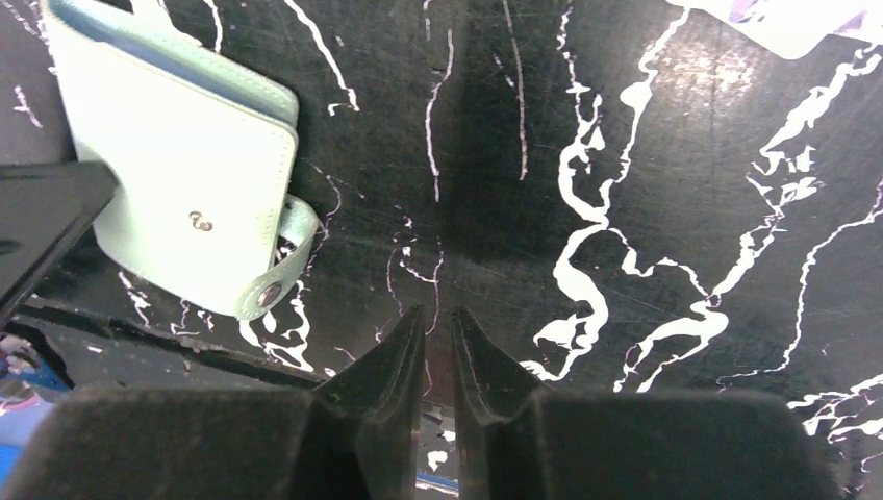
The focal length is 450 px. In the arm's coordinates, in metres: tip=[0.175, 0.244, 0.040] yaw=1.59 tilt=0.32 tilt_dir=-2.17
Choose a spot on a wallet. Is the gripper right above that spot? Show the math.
Wallet: at (179, 117)
Going straight down, the gripper lands at: (455, 260)
Error right in the image ~ -0.080 m
Error up in the image ~ 0.056 m
Image right, in the arm's axes = (cos(yaw), sin(yaw)) = (cos(1.59), sin(1.59)) = (-0.019, 1.000)
Image up, in the arm's axes = (-sin(yaw), cos(yaw)) = (-1.000, -0.019)
Move = error right * image right + error up * image up = -0.080 * (-0.019, 1.000) + 0.056 * (-1.000, -0.019) = (-0.054, -0.081) m
Goal = tip + move = (0.175, 0.244) + (-0.054, -0.081) = (0.121, 0.163) m
Distance to move = sqrt((-0.054)**2 + (-0.081)**2) = 0.097 m
Lined up (within 0.02 m)? 0.097 >= 0.02, so no
